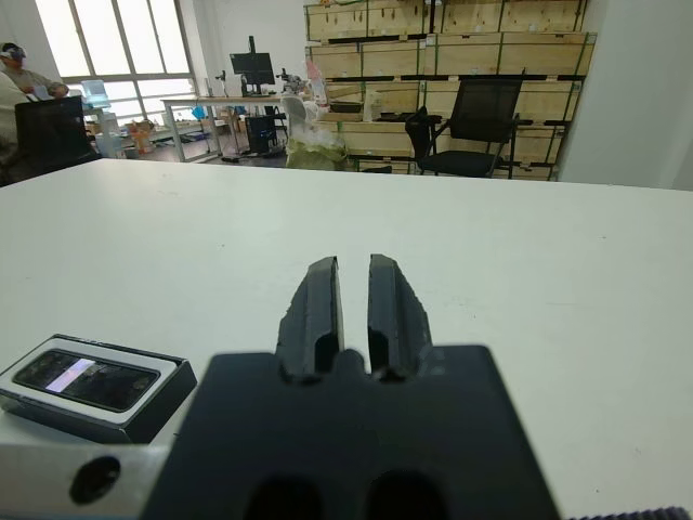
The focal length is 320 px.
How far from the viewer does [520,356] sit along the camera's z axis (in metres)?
0.22

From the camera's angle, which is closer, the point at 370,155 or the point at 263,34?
the point at 370,155

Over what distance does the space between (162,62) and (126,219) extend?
5347 millimetres

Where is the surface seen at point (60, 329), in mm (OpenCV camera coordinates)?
(-241, 42, 256)

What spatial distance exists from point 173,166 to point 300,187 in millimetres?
372

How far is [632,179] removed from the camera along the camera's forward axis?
2048 mm

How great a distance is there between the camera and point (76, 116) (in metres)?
2.00

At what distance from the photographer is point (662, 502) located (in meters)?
0.14

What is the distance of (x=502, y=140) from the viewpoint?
222.3cm

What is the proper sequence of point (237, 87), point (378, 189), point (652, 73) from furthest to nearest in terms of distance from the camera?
point (237, 87) → point (652, 73) → point (378, 189)

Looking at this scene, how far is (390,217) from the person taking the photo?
443 millimetres

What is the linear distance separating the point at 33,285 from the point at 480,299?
435 millimetres

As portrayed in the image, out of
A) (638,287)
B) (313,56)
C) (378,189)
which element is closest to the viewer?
(638,287)

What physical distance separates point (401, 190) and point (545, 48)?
8.610 feet

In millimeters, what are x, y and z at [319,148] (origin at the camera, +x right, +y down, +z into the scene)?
(-302, -1034, 2572)

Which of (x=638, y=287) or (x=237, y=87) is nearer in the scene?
(x=638, y=287)

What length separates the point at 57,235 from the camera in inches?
16.52

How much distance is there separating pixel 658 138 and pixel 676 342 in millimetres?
2448

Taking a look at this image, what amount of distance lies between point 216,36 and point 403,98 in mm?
2812

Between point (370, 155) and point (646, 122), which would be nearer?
point (646, 122)

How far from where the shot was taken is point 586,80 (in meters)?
2.22

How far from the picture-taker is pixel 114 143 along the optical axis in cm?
332.9

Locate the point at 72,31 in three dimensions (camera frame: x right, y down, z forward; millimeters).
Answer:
(-3100, -2671, 3308)
